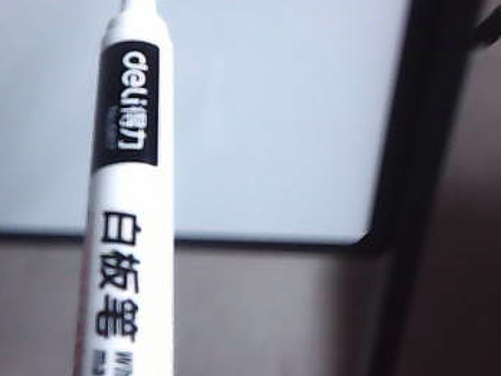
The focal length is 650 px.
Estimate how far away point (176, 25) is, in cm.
39.2
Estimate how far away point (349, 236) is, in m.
0.485
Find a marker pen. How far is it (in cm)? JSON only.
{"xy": [123, 363], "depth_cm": 9.1}
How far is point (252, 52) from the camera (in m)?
0.399
